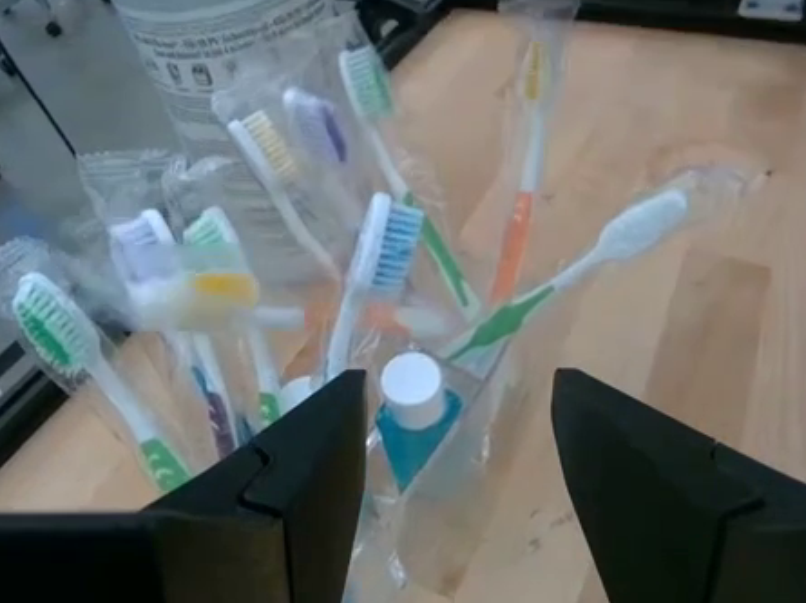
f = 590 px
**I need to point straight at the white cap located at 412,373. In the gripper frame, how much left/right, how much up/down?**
It's 0.007 m to the left and 0.049 m down.

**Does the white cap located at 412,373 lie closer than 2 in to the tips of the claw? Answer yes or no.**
no

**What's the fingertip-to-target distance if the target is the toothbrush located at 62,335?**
The toothbrush located at 62,335 is 0.126 m away.

